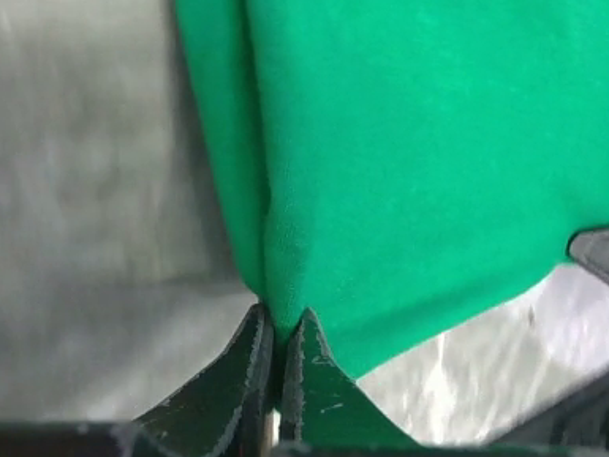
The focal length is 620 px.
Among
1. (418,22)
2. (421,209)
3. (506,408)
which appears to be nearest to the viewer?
(418,22)

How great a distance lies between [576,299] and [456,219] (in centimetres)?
18.6

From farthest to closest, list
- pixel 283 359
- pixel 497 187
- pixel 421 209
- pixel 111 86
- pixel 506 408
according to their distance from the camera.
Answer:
pixel 506 408, pixel 497 187, pixel 421 209, pixel 111 86, pixel 283 359

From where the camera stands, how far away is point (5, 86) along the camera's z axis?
0.135 m

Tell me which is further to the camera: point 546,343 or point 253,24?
point 546,343

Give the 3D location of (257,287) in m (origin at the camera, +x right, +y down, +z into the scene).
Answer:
(-0.013, 0.017, 0.175)

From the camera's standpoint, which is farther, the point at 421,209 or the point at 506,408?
the point at 506,408

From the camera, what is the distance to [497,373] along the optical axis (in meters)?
0.341

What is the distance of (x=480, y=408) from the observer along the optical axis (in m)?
0.338

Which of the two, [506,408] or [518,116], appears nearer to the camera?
[518,116]

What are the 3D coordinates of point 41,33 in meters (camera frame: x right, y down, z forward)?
(-0.058, -0.043, 0.137)

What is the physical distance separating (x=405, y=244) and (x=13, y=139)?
0.141m

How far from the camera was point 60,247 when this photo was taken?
0.501 feet

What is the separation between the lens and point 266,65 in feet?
0.548

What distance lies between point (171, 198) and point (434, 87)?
111mm

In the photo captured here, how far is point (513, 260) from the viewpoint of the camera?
284 mm

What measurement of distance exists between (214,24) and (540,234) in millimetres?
200

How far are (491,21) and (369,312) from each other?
4.83 inches

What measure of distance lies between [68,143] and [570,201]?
0.244m

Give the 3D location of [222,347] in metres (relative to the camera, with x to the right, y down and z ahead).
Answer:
(-0.026, 0.038, 0.197)

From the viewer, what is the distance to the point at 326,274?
0.676ft

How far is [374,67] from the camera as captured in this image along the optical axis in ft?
0.674

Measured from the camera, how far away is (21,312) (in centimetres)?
15.0
